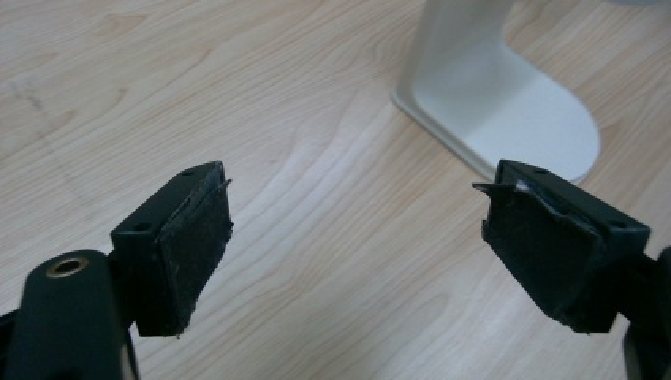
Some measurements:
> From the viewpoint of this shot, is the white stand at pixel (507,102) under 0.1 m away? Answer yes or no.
No
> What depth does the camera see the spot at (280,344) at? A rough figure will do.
About 16 cm.
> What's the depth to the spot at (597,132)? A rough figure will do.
23 cm.
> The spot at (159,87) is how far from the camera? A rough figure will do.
Roughly 23 cm.
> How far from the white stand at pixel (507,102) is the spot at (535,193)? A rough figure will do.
About 18 cm apart.
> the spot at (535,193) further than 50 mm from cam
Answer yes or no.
Yes
